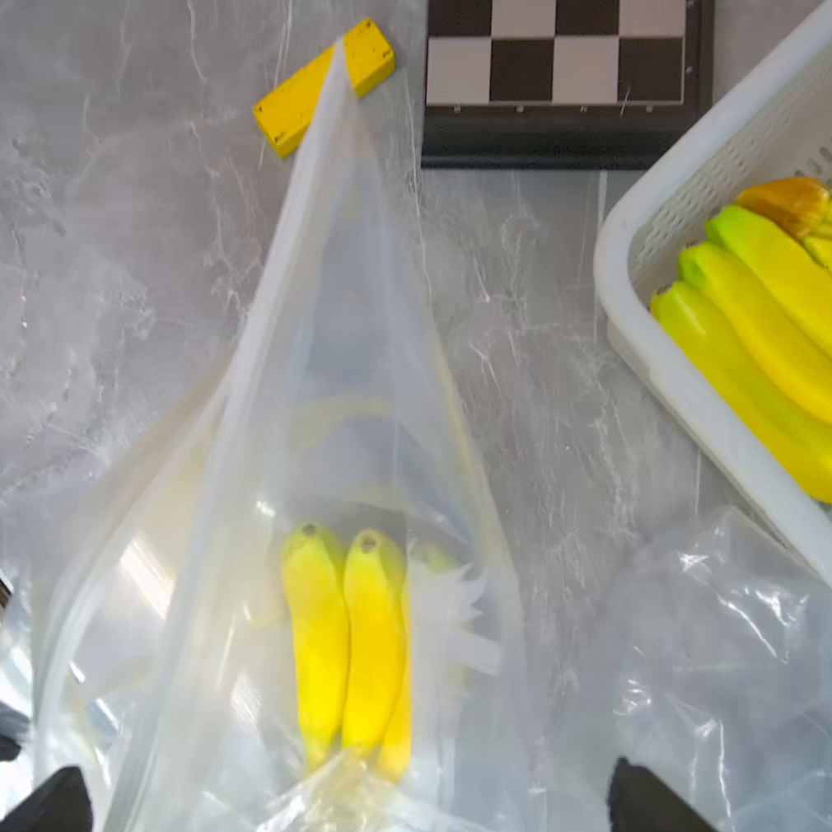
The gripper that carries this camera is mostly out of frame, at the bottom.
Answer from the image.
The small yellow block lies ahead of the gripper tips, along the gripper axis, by 34.7 cm.
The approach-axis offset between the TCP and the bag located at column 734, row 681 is 18.9 cm.
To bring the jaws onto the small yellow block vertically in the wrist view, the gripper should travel 12.5 cm up.
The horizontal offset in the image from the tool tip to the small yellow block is 4.6 cm left.
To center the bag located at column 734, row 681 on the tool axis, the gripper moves 22.9 cm right and 16.2 cm down.
